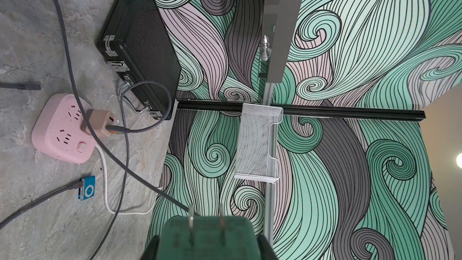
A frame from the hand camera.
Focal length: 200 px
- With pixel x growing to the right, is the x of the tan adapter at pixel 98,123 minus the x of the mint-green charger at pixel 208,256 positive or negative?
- negative
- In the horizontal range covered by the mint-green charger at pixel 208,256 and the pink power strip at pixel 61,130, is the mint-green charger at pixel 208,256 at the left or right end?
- right
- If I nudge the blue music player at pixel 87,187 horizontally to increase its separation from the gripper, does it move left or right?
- left
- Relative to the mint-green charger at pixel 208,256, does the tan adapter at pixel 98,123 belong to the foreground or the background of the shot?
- the background
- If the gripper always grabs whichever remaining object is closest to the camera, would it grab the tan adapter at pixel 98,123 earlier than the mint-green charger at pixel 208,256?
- no
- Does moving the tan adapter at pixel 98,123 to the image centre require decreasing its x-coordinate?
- no
